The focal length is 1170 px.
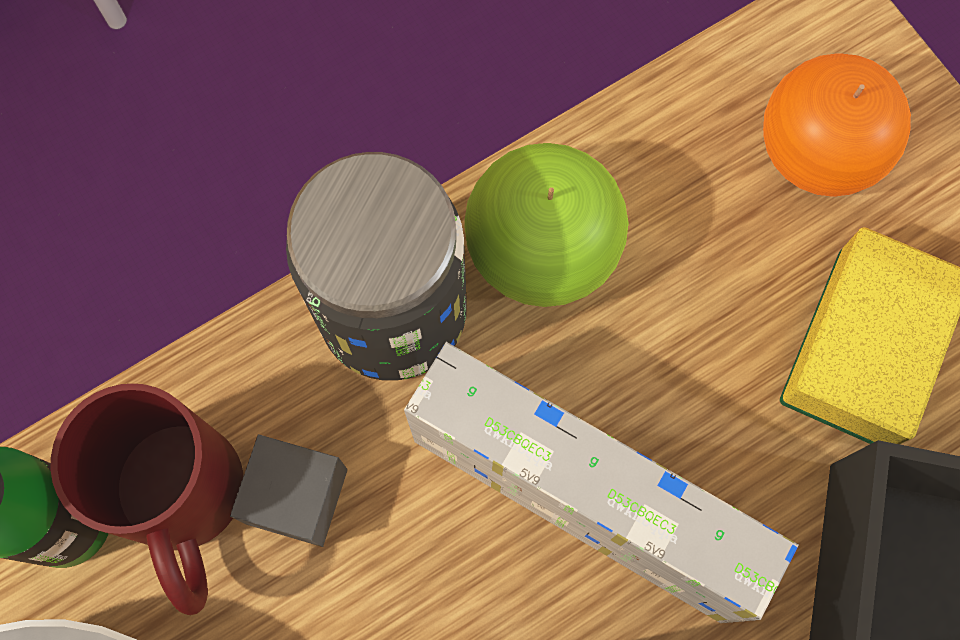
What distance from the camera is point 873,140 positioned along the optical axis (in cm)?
58.3

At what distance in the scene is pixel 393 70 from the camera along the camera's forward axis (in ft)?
5.601

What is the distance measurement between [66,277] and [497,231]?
1208 mm

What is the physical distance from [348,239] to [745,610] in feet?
0.761

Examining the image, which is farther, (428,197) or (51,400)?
(51,400)

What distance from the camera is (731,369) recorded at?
61.6 centimetres

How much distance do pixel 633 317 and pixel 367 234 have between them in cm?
18.3

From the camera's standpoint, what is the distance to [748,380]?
0.614 meters

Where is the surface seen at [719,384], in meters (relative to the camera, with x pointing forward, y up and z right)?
(0.614, -0.034, 0.126)

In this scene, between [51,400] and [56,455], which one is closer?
[56,455]

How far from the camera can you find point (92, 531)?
0.569 metres

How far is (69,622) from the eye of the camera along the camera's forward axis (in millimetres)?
520

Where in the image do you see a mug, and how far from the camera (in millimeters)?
(143, 474), 597 millimeters

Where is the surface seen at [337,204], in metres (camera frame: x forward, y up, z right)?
(0.504, 0.050, -0.062)

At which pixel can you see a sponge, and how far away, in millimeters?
(876,340), 580 millimeters

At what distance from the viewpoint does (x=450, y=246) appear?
0.499 m

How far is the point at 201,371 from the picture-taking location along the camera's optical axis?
616 mm

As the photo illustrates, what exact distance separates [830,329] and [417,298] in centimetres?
21.9
